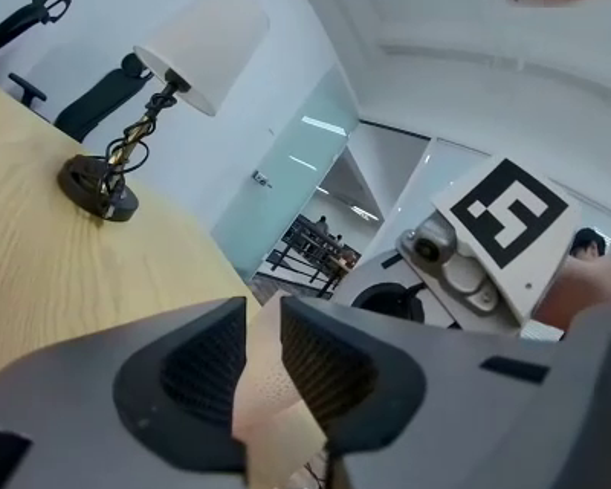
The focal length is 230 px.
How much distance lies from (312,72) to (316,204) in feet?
9.349

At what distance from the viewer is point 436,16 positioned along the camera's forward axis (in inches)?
63.82

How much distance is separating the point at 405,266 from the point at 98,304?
238 mm

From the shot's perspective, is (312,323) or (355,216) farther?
(355,216)

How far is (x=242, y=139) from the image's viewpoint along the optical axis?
1617 mm

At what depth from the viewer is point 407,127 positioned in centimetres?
219.1

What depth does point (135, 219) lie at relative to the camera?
1.001ft

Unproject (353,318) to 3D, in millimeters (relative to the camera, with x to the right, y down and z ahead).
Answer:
(18, 28, 90)

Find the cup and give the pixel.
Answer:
[275, 446]

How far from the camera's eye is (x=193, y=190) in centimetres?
155.9

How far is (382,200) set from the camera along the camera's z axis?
157.11 inches

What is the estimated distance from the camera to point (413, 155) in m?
2.484

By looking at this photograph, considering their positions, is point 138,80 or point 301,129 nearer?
point 138,80

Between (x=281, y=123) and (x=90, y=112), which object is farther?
(x=281, y=123)

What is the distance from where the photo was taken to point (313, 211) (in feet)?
14.618

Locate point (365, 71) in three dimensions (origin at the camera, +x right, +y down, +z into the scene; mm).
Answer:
(862, -2096, 2390)

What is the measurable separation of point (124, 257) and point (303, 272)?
12.830 ft

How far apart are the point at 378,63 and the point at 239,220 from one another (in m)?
2.690
